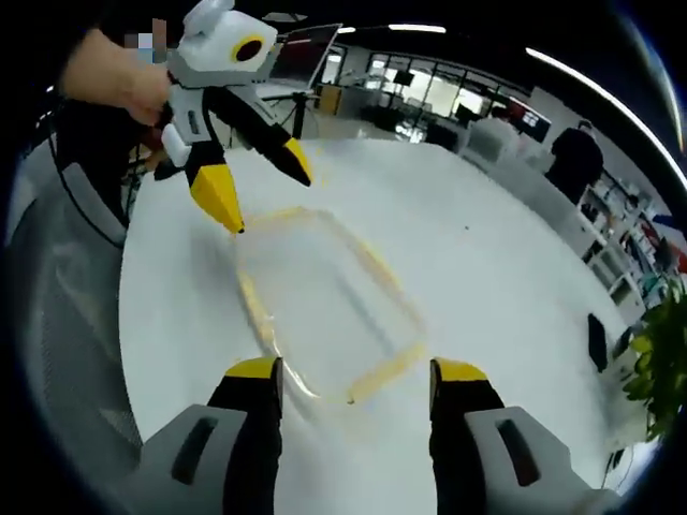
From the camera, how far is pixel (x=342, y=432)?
From where the picture was taken, pixel (x=342, y=432) is about 5.9in away.
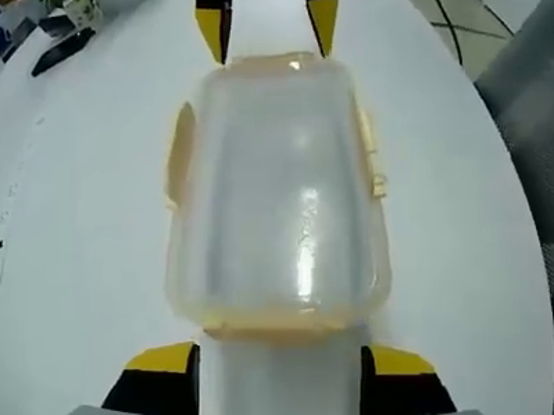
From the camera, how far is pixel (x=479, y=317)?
From where the picture was taken, pixel (x=479, y=317) is about 6.6in away.
